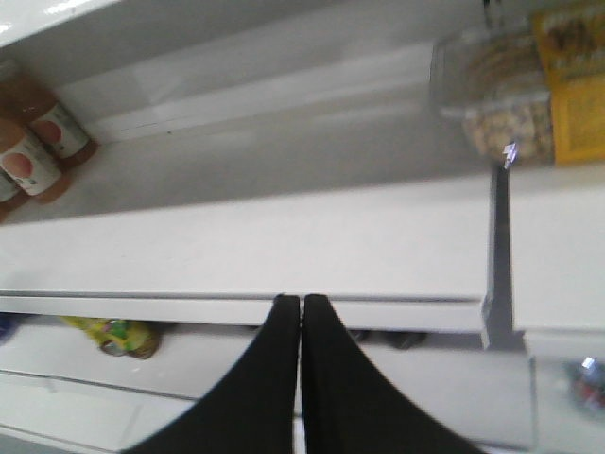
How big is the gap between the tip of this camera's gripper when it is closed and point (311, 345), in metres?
0.029

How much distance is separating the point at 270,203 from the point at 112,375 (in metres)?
0.561

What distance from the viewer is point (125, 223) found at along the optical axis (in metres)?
0.643

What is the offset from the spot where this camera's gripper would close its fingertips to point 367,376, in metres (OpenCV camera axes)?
(0.011, -0.002, -0.041)

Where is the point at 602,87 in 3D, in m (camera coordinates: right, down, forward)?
(0.210, -0.088, 0.328)

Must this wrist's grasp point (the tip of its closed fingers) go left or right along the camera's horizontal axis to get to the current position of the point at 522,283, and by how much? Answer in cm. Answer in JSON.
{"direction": "right", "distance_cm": 15.8}

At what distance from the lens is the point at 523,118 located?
0.371 meters

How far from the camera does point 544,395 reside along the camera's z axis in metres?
0.557

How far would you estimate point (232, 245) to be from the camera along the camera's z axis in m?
0.515

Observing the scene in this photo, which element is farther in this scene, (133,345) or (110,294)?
(133,345)

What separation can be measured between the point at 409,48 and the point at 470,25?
75 millimetres

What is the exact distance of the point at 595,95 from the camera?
332 mm

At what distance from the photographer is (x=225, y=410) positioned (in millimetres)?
68

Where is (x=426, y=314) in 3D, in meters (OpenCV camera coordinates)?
(0.098, 0.080, 0.368)

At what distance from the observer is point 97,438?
3.174ft

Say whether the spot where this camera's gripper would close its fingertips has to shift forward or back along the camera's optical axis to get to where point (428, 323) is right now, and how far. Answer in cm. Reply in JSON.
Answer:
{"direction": "forward", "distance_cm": 25.2}

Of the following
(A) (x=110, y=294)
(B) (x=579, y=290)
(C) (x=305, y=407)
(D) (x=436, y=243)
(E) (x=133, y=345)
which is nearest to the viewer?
(C) (x=305, y=407)

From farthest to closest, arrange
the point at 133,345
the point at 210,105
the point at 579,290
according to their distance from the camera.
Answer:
the point at 133,345
the point at 210,105
the point at 579,290

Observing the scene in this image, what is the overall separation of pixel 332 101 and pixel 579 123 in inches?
14.16

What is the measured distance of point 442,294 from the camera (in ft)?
1.175

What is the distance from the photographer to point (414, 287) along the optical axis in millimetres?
374

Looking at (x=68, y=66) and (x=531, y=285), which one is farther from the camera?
(x=68, y=66)

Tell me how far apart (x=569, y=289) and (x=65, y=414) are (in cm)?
107.0

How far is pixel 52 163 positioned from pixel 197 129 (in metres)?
0.264

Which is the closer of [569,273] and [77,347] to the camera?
[569,273]

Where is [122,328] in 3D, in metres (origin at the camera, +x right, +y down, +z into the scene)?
(-0.321, 0.207, 0.843)

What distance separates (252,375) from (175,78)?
2.372 feet
